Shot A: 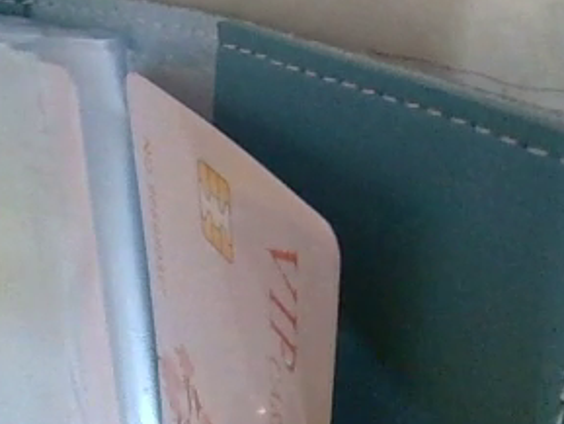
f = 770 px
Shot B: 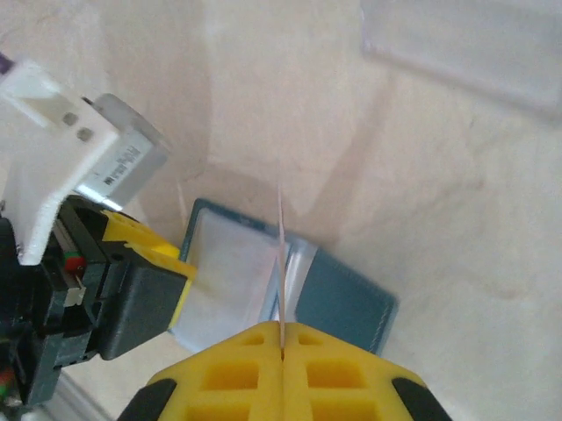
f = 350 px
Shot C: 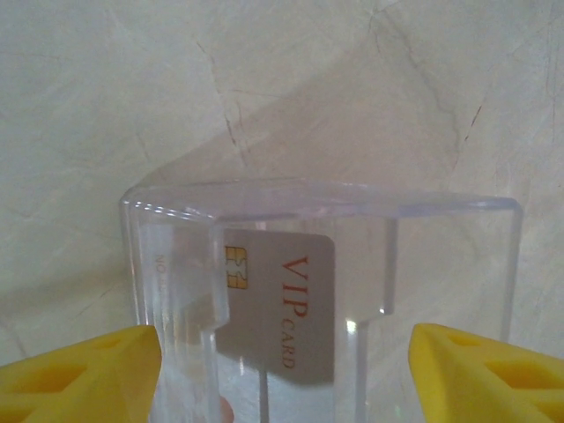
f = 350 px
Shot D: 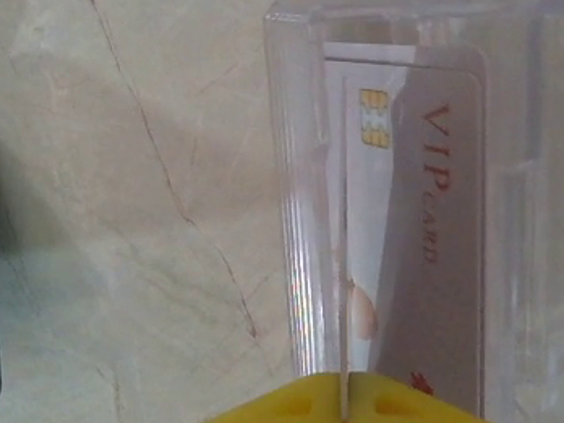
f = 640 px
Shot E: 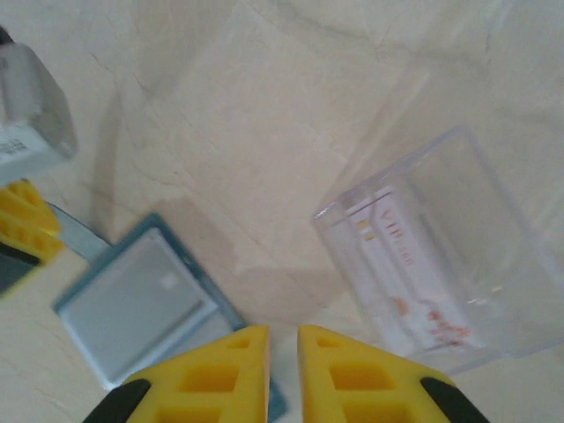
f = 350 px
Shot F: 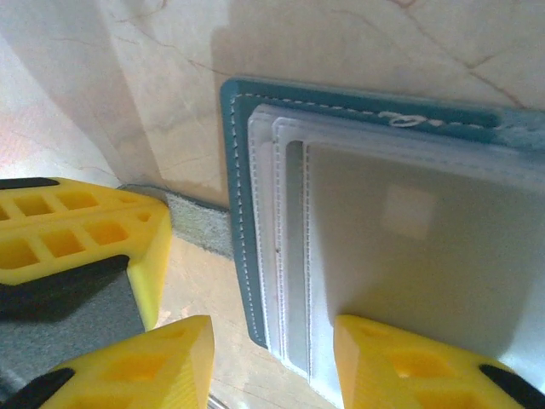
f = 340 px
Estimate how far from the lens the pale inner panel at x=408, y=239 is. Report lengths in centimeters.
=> about 6.5 cm
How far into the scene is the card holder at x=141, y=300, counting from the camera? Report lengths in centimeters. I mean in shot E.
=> about 22.9 cm
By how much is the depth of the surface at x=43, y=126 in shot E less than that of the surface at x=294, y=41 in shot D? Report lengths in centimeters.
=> 3.5 cm
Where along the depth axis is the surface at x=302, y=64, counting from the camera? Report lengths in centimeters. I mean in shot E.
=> about 23.5 cm
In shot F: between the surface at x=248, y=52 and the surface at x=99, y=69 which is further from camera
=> the surface at x=99, y=69
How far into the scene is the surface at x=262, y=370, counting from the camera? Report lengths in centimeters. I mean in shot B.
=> about 6.6 cm
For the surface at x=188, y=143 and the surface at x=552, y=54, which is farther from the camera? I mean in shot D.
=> the surface at x=188, y=143
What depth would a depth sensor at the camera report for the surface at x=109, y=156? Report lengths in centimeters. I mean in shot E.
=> about 25.3 cm
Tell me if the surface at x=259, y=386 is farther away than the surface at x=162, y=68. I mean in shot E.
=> no
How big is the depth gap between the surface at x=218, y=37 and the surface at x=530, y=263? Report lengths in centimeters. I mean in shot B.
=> about 7.6 cm
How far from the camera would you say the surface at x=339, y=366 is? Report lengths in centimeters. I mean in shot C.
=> about 14.6 cm
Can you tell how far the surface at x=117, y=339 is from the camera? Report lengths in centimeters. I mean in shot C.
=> about 8.1 cm
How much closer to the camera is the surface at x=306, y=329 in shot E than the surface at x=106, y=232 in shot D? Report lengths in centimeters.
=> 9.1 cm
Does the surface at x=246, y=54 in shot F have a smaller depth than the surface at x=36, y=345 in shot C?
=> yes
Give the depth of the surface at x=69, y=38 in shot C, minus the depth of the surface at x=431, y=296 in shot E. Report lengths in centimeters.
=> -12.0 cm
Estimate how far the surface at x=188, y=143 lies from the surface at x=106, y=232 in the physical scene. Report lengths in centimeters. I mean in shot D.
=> about 3.5 cm
